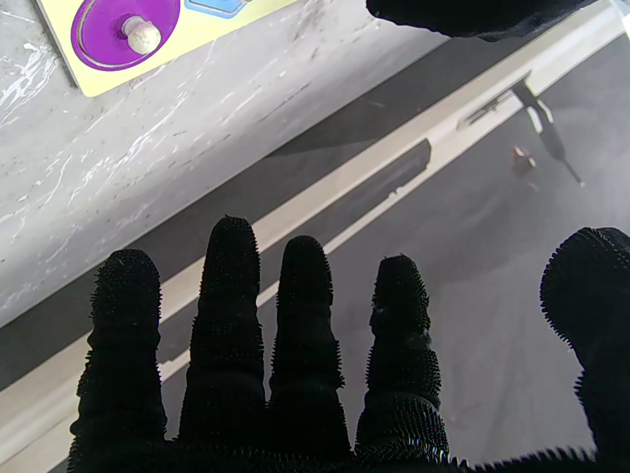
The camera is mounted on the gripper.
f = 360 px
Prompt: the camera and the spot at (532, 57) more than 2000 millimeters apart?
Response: no

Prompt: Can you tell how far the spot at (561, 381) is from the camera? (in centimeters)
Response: 69.1 centimeters

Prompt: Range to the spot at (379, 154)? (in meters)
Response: 0.610 meters

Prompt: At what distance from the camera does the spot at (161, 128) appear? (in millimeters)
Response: 252 millimeters

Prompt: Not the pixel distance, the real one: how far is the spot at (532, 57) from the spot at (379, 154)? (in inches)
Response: 17.2 inches

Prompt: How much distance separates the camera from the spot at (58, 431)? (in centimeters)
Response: 37.6 centimeters

